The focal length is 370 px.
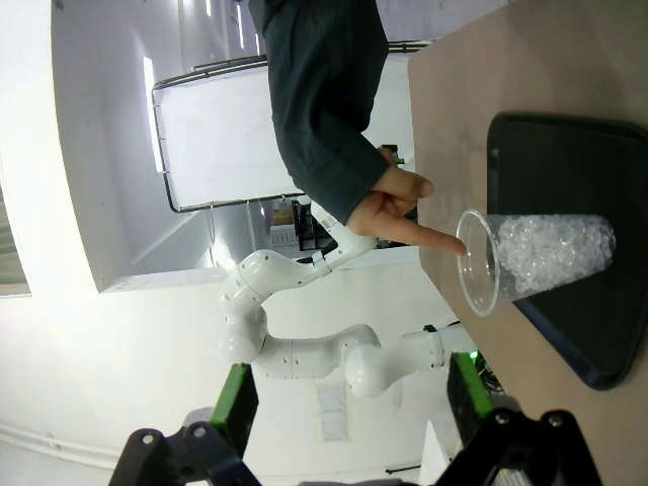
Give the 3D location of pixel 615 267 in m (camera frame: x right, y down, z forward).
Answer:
(0.281, 0.013, 0.267)

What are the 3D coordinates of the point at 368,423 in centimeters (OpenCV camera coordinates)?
(31.6, 122.2, 239.9)

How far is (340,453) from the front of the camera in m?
2.50

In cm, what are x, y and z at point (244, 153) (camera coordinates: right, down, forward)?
(-53.5, -67.9, 231.5)

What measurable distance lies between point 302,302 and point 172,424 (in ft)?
4.75

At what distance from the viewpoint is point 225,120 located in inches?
88.84

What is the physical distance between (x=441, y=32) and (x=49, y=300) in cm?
363.4

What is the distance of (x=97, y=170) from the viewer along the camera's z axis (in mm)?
2114

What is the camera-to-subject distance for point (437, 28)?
2.53m

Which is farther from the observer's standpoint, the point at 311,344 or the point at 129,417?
the point at 129,417

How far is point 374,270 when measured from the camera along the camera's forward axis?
190.4 centimetres

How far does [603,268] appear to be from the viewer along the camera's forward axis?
0.903ft

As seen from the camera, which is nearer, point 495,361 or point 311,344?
point 495,361

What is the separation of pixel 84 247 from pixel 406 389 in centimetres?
231.8

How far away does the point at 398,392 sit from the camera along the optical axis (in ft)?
7.55

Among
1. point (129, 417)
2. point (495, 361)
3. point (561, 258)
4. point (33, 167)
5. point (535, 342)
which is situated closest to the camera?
point (561, 258)

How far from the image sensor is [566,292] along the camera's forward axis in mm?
356

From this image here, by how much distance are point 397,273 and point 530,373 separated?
1463mm

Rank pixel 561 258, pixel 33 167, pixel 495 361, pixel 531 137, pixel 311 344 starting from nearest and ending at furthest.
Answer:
pixel 561 258 < pixel 531 137 < pixel 495 361 < pixel 311 344 < pixel 33 167

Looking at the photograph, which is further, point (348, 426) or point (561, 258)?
point (348, 426)

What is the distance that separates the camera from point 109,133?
2250 millimetres

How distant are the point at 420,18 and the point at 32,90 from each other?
328.3cm

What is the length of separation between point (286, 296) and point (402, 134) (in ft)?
4.31
